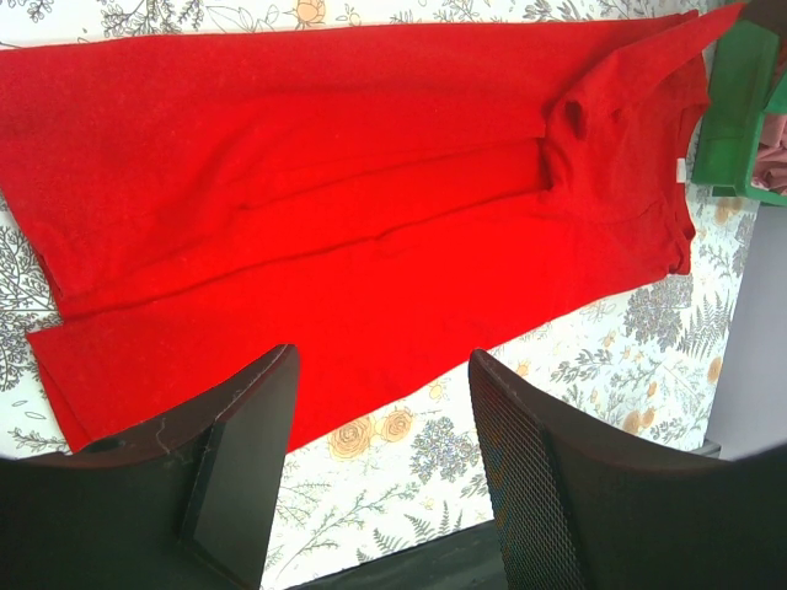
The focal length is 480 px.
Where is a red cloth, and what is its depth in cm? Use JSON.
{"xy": [384, 199], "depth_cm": 32.4}
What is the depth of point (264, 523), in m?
0.114
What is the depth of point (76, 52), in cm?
21.7
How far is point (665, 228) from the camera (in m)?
0.517
